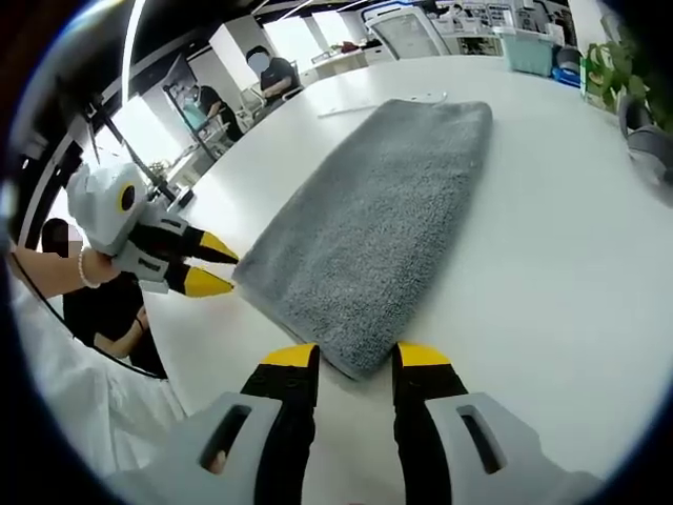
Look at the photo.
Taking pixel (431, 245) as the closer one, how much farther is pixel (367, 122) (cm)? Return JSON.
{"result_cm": 13.7}
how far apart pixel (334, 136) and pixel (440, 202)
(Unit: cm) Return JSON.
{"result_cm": 26.0}
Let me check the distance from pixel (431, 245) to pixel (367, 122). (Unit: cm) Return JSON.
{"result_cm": 22.3}
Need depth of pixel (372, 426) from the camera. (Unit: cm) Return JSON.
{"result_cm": 10.0}
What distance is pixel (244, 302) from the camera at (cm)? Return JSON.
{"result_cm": 19.9}
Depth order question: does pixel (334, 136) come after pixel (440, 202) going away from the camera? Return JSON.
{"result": true}
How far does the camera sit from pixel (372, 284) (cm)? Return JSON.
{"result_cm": 13.9}
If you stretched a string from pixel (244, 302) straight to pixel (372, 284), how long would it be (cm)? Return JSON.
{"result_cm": 13.7}
